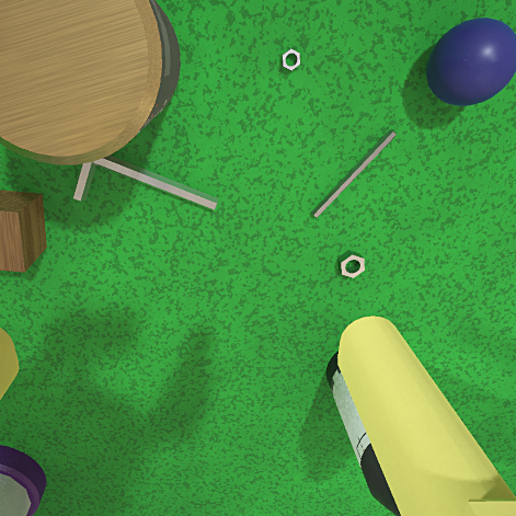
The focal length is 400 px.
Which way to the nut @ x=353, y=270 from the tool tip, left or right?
Right.
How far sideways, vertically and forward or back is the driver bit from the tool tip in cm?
Right: 9.8 centimetres; up: 0.3 centimetres; forward: 17.2 centimetres.
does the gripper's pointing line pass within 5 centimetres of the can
No.
